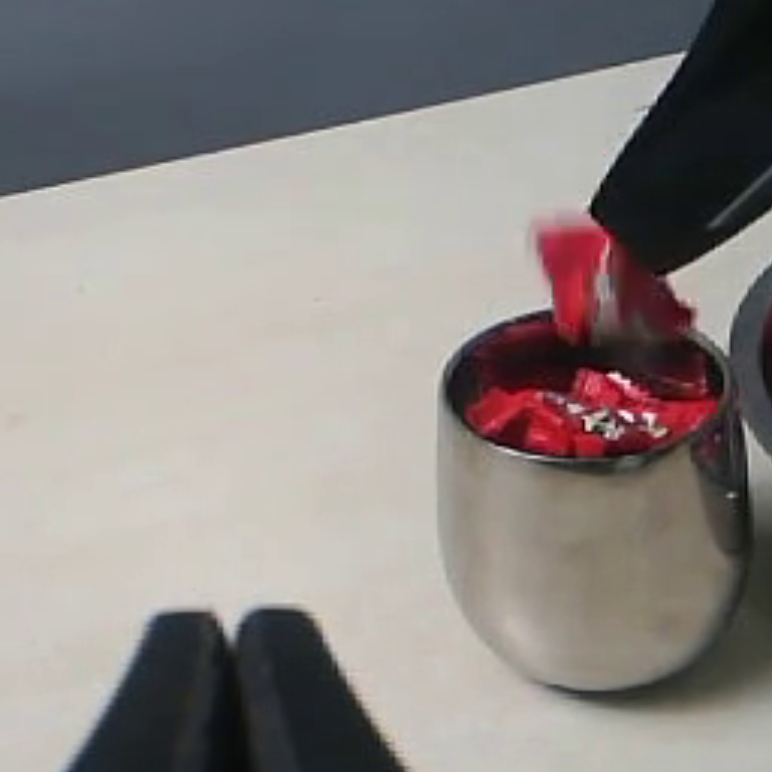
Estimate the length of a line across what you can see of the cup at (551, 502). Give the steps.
True span ≈ 7.3 cm
Endpoints: (438, 502), (746, 502)
Apparent span = 746 − 438 = 308 px
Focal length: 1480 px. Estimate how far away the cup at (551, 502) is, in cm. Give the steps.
Depth = focal length × true span ÷ apparent span = 1480 × 7.3 ÷ 308 = 35.1 cm
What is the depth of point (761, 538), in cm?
42.5
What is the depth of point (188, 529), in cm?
47.1
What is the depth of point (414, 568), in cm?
43.7
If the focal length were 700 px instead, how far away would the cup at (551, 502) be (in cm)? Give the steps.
Depth = focal length × true span ÷ apparent span = 700 × 7.3 ÷ 308 = 16.6 cm
